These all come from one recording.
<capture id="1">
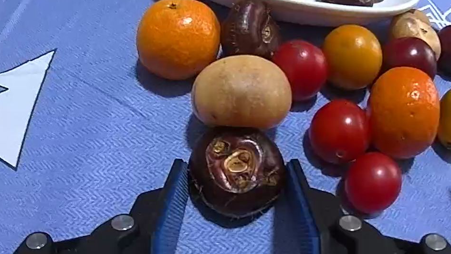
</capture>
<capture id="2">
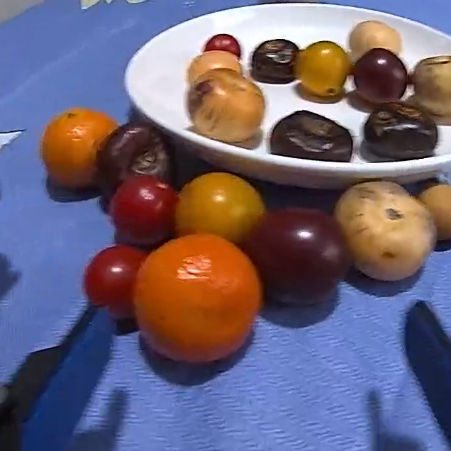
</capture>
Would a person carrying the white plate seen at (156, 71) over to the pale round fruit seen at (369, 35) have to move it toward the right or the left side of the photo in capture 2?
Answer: Right.
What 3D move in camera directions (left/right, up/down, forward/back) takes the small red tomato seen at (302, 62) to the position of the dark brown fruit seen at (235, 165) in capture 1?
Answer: Left: 33mm / down: 44mm / back: 32mm.
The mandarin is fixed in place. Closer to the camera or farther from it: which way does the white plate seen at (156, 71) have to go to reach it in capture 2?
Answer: Closer.
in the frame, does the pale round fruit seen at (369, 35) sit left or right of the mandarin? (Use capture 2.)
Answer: Right.
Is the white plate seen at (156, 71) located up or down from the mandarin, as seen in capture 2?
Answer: Up.
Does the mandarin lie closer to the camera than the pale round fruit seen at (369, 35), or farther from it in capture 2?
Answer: Closer.
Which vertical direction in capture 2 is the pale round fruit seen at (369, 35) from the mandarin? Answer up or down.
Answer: Up.
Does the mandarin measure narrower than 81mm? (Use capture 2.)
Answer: Yes.
